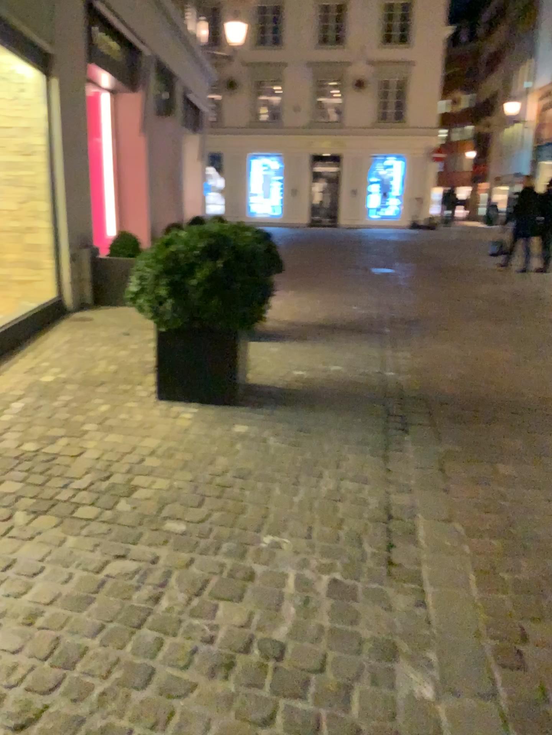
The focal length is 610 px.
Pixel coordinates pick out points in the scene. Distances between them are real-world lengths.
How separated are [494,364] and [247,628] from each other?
336cm

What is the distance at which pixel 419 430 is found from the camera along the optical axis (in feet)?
11.1

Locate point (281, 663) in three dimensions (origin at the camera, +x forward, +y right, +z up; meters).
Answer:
(1.67, 0.02, -0.83)

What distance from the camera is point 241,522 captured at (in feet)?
7.78

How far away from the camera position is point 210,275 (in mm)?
3297

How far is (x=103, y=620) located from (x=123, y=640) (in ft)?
0.35

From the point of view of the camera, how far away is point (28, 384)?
12.5ft

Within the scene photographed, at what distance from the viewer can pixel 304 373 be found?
4320 mm

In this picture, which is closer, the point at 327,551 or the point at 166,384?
the point at 327,551

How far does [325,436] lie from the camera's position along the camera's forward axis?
129 inches

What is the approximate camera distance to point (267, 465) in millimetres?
2891

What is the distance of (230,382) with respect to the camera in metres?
3.58

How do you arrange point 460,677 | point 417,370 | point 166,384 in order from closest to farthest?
point 460,677 → point 166,384 → point 417,370

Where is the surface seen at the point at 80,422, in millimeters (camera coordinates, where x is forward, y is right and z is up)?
(3244, -1027, -331)

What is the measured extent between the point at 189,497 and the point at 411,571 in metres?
0.94

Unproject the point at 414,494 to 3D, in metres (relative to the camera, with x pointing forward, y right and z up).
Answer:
(2.68, 0.61, -0.59)

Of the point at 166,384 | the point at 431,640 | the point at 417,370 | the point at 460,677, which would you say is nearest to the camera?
the point at 460,677

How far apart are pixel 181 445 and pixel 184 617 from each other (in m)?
1.28

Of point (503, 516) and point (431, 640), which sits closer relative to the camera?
point (431, 640)

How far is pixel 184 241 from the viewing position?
346cm

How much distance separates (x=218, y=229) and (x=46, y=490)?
5.89ft

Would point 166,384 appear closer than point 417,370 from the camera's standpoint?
Yes

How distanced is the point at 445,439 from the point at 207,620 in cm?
186
